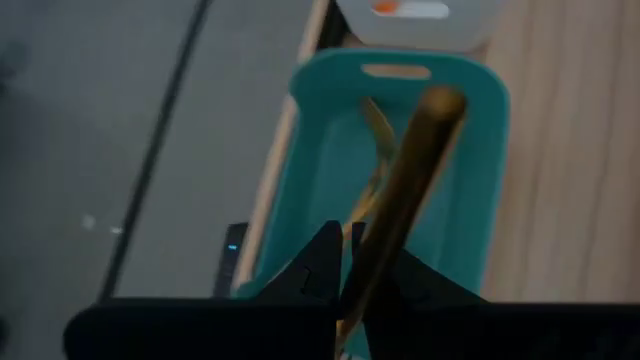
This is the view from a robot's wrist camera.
checking depth order, the white bin at (415, 23) or point (93, 257) nearer the camera?
the white bin at (415, 23)

Checking: how far is point (190, 81) from the white bin at (415, 23) (inches)?
55.5 inches

Which one is closer up, point (423, 87) or point (88, 292)?
point (423, 87)

How far does point (543, 259) lie from the point of view of this shot (inches)?
9.2 inches

please estimate depth for point (538, 108)
Measure in inches.
10.1 inches

